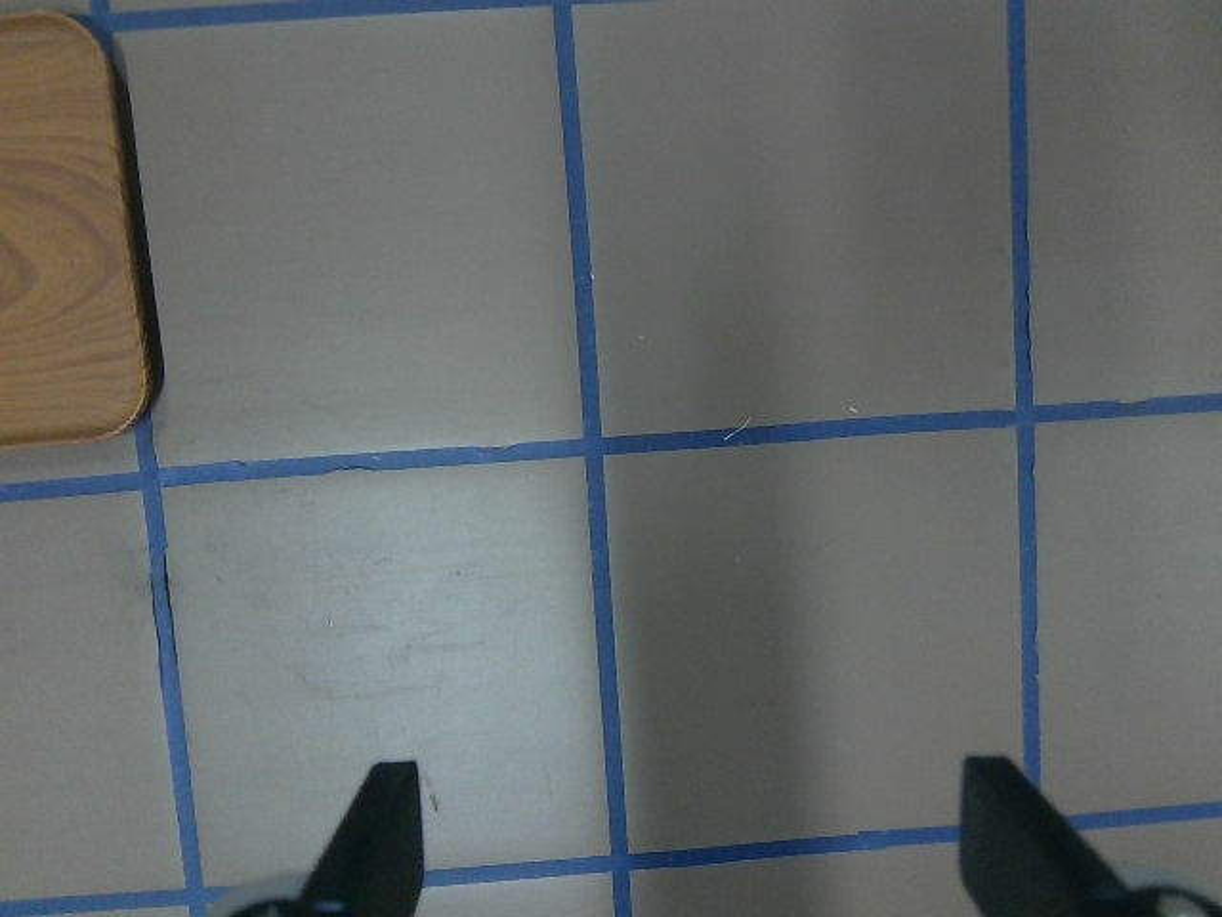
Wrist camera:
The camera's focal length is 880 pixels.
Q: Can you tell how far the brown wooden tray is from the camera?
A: I'd estimate 47.2 cm.
